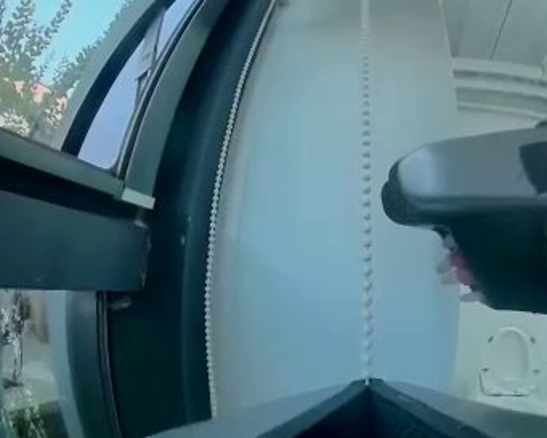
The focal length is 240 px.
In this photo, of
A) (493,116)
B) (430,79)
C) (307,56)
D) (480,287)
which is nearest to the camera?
(480,287)

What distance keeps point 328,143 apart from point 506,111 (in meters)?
2.162

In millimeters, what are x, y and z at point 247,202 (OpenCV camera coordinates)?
(-26, -16, 254)

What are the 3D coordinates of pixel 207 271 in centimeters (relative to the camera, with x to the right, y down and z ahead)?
(-6.4, 4.9, 23.9)

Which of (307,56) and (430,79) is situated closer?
(430,79)

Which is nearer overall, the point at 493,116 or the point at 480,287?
the point at 480,287

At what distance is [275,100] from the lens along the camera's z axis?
277 mm

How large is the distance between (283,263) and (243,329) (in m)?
0.074

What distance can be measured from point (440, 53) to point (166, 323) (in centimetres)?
38.5

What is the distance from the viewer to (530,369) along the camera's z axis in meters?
0.682

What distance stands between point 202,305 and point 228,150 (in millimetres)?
162

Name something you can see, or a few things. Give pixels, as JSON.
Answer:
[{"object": "bead chain", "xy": [368, 180]}]

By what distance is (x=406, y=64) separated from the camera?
0.215 meters

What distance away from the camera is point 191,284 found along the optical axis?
223mm

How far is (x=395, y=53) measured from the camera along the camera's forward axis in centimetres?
22.4

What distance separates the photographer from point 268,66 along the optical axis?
0.297 m

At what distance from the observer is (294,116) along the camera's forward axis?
0.851 ft

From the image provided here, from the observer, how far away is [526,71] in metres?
0.927
